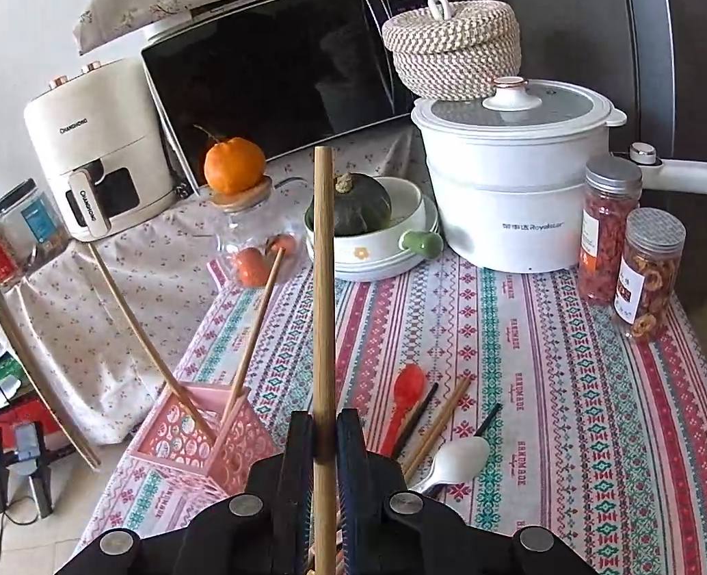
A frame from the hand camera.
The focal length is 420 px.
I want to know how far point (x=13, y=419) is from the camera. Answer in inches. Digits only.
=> 29.6
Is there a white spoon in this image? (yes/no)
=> Yes.
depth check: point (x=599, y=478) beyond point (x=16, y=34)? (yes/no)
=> No.
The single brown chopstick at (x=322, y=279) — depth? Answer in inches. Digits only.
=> 5.4
